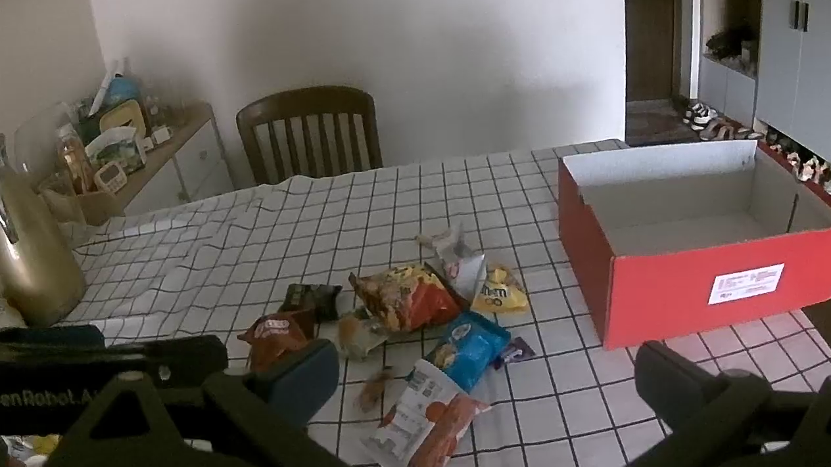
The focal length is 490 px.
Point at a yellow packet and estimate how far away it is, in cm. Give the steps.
Pixel: (501, 294)
Edge pixels: (500, 266), (500, 312)
Size in pixels = 312 − 266 = 46 px
Actual size ≈ 4.8 cm
Depth = focal length × actual size / size in pixels = 490 × 4.8 / 46 = 51.1 cm
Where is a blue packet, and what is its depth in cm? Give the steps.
Pixel: (472, 341)
Edge pixels: (446, 329), (490, 364)
Size in pixels = √((490 − 446)² + (364 − 329)²) = 56 px
Actual size ≈ 5.1 cm
Depth = focal length × actual size / size in pixels = 490 × 5.1 / 56 = 44.6 cm
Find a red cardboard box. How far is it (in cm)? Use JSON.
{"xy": [640, 232], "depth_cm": 59.3}
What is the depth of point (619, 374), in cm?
41.2
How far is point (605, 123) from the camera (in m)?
1.526
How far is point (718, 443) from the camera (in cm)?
6.5
